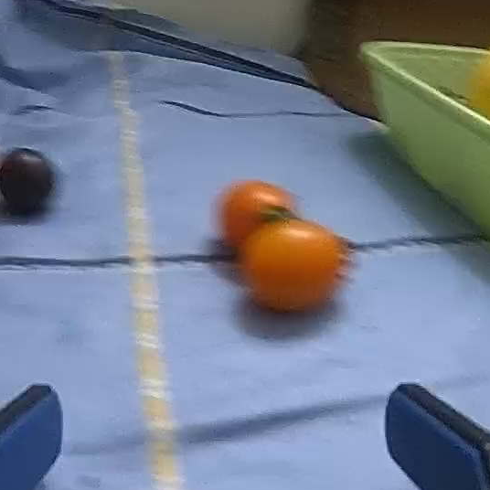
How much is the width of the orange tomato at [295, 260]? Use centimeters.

3.4 centimeters

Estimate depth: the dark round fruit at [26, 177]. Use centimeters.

26.1 centimeters

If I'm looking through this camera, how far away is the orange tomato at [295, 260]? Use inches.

8.6 inches

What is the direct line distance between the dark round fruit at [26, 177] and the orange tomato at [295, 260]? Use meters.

0.115 meters

